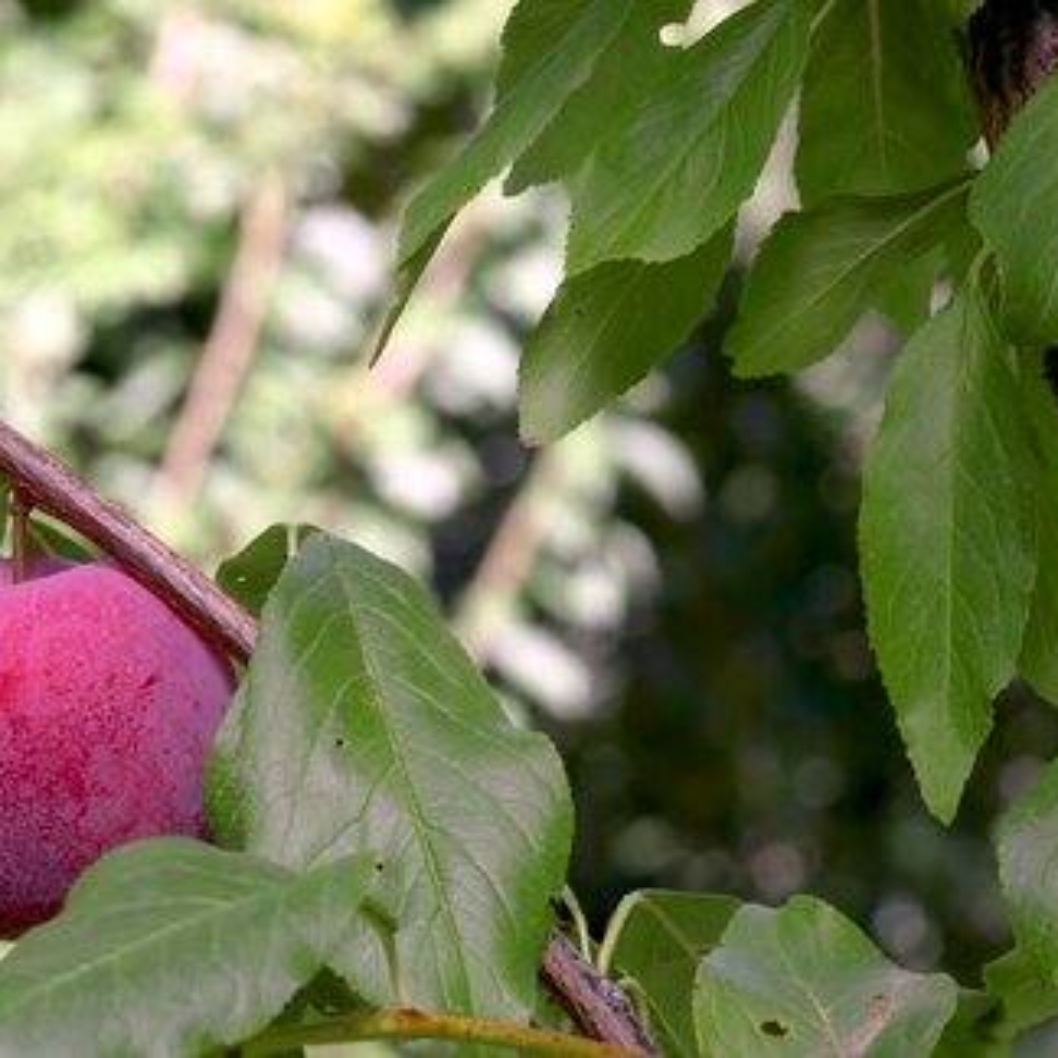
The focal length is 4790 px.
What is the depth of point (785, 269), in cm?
64.4
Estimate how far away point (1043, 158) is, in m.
0.597
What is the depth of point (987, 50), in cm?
63.4
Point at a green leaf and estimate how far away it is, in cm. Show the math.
Pixel: (951, 543)
Opposite edges: (945, 817), (964, 288)
Size in pixels = sqrt((964 - 945)**2 + (817 - 288)**2) = 529 px
Physical size ~ 6.7 cm
Depth = focal length * physical size / size in pixels = 4790 * 6.7 / 529 = 60.7 cm
